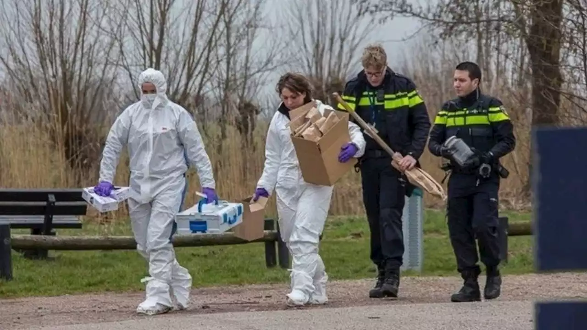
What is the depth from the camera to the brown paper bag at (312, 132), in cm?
1623.4
